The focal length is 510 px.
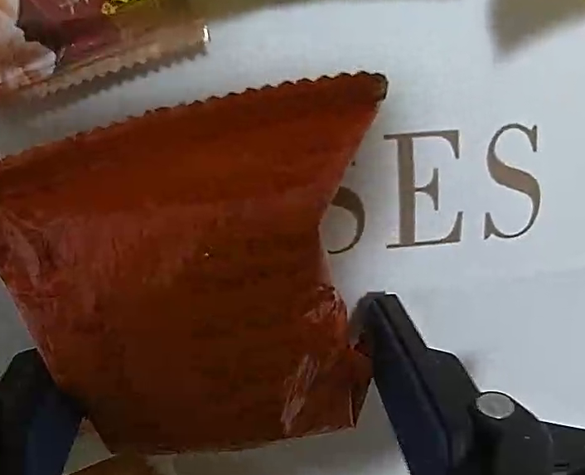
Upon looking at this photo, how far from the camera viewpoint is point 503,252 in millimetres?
130

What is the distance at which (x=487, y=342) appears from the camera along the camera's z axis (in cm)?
14.2

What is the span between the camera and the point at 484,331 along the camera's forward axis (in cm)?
14.0

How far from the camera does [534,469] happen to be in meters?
0.07

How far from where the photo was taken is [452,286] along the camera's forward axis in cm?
13.3

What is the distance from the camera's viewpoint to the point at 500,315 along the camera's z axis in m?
0.14

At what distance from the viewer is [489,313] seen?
0.14m

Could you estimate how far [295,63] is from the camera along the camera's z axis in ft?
0.36

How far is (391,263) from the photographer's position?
0.13 meters
